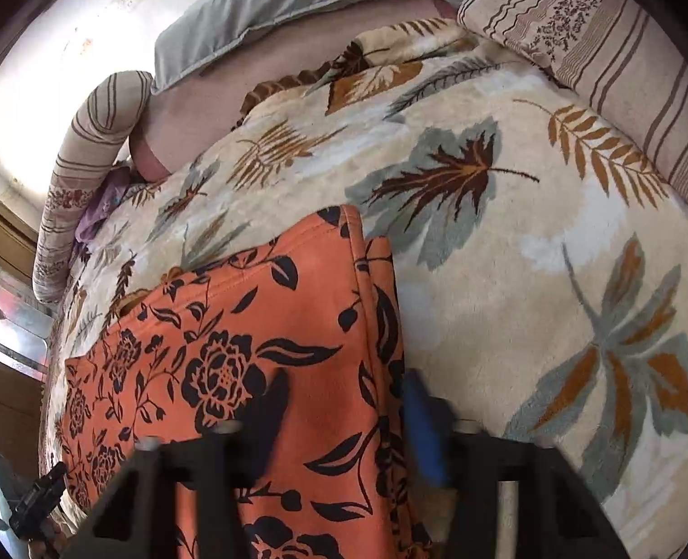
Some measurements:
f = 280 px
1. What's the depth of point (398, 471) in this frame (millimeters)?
95 mm.
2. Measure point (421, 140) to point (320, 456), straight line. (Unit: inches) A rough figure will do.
10 in.
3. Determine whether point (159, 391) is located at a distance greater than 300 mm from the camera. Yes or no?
No.
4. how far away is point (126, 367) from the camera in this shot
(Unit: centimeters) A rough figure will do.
20 cm.
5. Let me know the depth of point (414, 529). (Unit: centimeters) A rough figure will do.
9 cm.
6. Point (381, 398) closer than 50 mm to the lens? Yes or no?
No.
